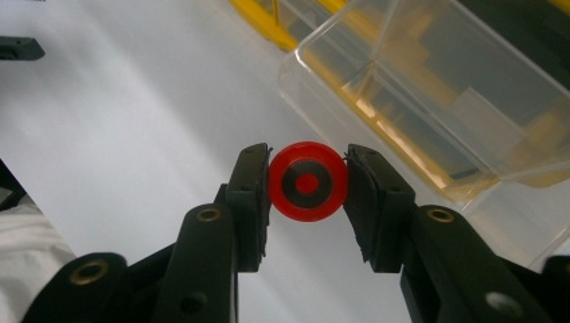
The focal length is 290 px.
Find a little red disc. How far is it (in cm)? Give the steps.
Position in the image: (307, 167)
Edges: (308, 141), (308, 221)
Span in pixels = 221 − 141 = 80 px
Actual span ≈ 2.5 cm
Depth = focal length × actual span ÷ span in pixels = 290 × 2.5 ÷ 80 = 9.1 cm
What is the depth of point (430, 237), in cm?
6.3
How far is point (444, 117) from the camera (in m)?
0.19
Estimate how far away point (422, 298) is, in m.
0.07
